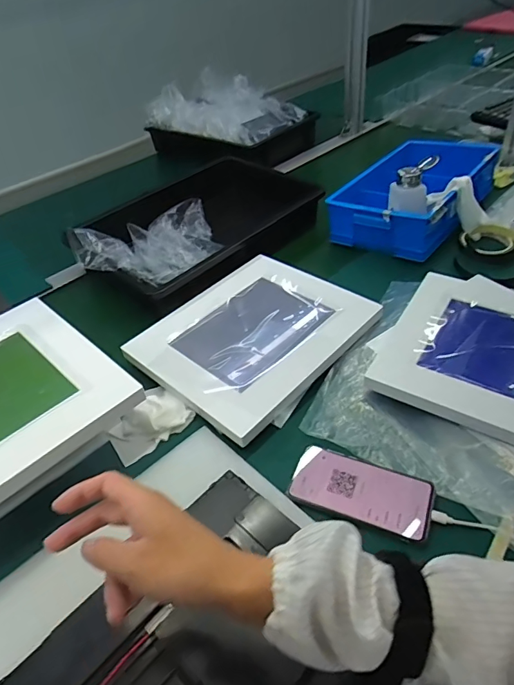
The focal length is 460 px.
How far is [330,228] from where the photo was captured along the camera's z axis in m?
0.877

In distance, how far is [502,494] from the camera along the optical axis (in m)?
0.478

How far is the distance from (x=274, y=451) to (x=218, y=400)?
0.097m

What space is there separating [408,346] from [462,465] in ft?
0.539

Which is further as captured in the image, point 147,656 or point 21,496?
point 21,496

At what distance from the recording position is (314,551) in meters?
0.277

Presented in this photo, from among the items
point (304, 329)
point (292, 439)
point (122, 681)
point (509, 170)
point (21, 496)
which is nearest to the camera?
point (122, 681)

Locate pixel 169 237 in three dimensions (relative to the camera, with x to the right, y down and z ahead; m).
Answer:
(-0.147, -0.176, 0.770)

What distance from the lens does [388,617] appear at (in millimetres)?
271

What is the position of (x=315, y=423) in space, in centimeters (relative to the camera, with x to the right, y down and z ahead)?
(7.1, 10.0, 56.2)

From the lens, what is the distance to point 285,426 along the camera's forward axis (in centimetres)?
54.6

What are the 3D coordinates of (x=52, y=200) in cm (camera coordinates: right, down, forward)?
(-51.1, -35.5, 114.9)

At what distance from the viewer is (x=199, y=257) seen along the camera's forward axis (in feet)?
2.442

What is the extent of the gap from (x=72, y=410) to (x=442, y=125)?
1.155m

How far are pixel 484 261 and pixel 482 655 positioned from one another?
2.112 feet

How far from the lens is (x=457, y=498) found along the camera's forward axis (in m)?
0.482

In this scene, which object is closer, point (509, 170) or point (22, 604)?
point (22, 604)

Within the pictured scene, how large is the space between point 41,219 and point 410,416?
1.023 m

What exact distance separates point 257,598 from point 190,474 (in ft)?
0.860

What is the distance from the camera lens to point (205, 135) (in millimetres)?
1118

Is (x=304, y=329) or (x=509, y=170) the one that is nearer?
(x=304, y=329)

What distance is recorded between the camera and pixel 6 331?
1.879 feet

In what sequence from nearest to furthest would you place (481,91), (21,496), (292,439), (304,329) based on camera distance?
(21,496) < (292,439) < (304,329) < (481,91)
